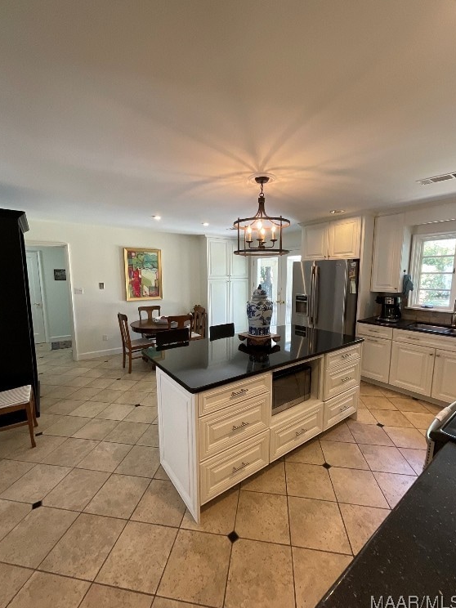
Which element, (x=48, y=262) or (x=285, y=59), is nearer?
(x=285, y=59)

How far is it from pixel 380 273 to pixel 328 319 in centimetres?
94

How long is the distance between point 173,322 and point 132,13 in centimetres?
405

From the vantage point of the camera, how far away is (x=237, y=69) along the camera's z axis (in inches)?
44.1

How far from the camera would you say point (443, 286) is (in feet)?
11.0

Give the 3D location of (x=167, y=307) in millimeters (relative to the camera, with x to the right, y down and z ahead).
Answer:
(-1309, 83, 5609)

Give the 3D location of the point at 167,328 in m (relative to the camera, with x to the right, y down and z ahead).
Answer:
(-0.99, 0.41, 4.24)

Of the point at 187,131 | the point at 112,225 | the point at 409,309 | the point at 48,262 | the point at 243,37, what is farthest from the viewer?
the point at 48,262

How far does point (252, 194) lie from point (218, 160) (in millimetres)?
919

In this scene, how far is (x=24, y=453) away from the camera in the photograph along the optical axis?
2.28 metres

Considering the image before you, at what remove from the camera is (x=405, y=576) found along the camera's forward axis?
55cm

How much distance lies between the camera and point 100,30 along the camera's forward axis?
0.94 meters

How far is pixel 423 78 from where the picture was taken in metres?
1.17

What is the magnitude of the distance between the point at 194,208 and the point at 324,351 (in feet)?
8.01

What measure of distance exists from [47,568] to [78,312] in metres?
3.93

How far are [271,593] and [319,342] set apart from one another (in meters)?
1.68

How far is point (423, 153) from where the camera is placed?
6.16 feet

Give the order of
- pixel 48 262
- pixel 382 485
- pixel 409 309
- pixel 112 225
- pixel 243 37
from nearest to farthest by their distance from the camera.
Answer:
pixel 243 37
pixel 382 485
pixel 409 309
pixel 112 225
pixel 48 262

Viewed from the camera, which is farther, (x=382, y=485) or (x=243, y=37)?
(x=382, y=485)

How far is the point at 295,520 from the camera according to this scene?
5.37 ft

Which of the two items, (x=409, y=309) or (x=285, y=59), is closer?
(x=285, y=59)

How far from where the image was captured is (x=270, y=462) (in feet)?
6.39

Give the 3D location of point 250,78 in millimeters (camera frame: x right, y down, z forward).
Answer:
(101, -1016, 1169)
